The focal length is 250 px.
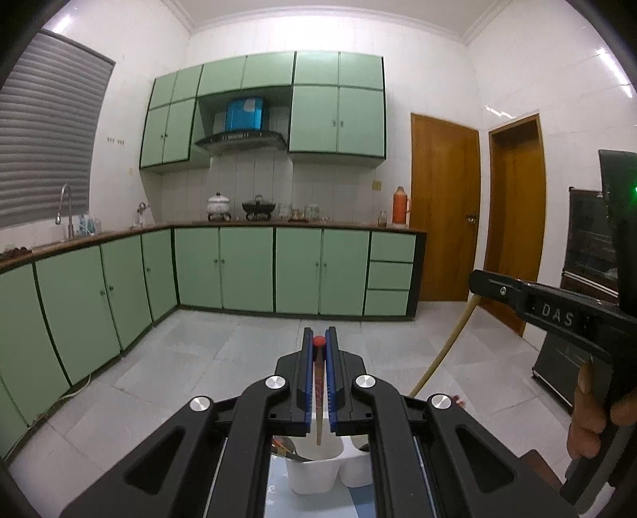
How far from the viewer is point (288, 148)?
5.820ft

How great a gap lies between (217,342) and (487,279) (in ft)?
5.64

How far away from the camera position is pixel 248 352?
4.853ft

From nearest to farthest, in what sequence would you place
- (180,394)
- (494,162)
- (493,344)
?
(180,394) < (493,344) < (494,162)

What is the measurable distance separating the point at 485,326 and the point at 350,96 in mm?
2374

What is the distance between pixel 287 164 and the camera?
221.7 centimetres

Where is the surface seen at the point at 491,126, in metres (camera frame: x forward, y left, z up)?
(1.898, -1.985, 1.651)

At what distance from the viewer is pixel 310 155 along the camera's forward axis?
1871 millimetres

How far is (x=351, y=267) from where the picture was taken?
6.216ft

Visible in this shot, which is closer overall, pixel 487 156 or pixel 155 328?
pixel 155 328

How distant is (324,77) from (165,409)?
8.355 feet

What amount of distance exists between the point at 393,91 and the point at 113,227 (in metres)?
3.05

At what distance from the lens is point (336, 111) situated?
5.515 ft

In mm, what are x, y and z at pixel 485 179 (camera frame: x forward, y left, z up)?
(2139, -1887, 1037)

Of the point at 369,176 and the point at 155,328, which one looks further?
the point at 369,176

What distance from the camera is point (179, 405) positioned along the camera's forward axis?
934 millimetres

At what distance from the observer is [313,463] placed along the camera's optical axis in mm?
207

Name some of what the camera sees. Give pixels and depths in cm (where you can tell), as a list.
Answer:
- red-tipped chopstick (318, 398)
- dark cabinet (589, 247)
- white two-compartment holder (315, 477): 22.4 cm
